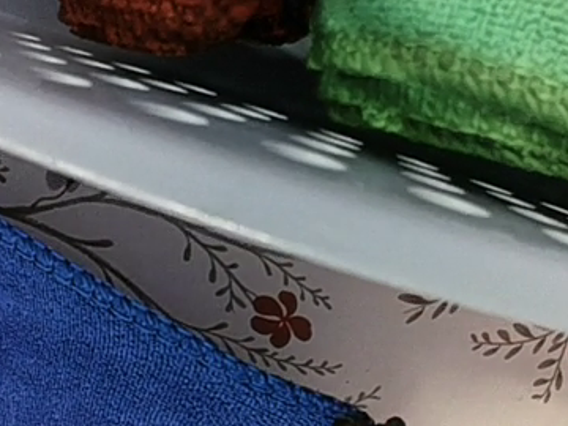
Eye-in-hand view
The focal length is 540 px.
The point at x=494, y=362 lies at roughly 4.8 inches from the camera.
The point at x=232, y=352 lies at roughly 5.2 inches from the camera.
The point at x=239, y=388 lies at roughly 4.6 inches from the camera.
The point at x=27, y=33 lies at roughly 4.5 inches from the camera.
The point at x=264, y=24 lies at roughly 3.0 inches from the camera.
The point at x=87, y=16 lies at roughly 3.1 inches from the camera.
